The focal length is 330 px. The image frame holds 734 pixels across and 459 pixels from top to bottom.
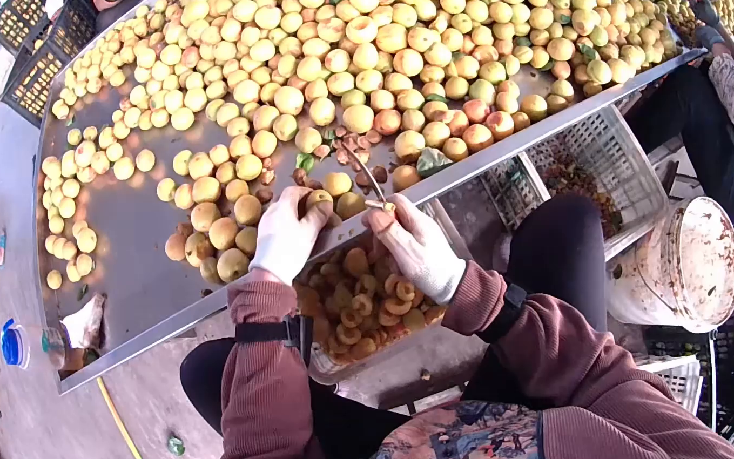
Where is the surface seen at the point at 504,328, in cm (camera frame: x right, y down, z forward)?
(14.9, 10.8, 32.9)

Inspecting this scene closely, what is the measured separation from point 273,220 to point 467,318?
0.240 metres

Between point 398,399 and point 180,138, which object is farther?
point 398,399

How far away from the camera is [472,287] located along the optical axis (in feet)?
1.069

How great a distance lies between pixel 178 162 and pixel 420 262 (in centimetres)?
45.9

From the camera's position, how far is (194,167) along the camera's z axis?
0.505 meters

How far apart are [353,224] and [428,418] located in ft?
0.838

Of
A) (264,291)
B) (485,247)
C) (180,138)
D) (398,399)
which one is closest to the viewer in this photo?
(264,291)

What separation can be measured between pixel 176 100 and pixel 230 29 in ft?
0.583

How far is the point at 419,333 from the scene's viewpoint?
0.830 metres

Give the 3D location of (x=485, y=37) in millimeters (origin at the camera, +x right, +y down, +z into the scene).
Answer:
(215, -354, 509)

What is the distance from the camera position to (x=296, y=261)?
375 millimetres

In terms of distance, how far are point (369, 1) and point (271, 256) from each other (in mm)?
446

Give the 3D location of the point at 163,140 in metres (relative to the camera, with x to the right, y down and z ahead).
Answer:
(-0.431, -0.188, 0.589)

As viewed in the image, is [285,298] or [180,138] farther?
[180,138]

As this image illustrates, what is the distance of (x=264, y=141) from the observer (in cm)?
51.8

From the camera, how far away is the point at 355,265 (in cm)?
65.2

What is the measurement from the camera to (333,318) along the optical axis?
2.046 feet

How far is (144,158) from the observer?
0.541m

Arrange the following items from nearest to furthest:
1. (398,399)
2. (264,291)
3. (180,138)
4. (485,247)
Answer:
(264,291), (180,138), (398,399), (485,247)

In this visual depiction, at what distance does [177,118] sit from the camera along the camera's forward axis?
1.789 feet

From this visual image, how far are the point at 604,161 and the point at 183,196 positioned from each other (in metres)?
1.037
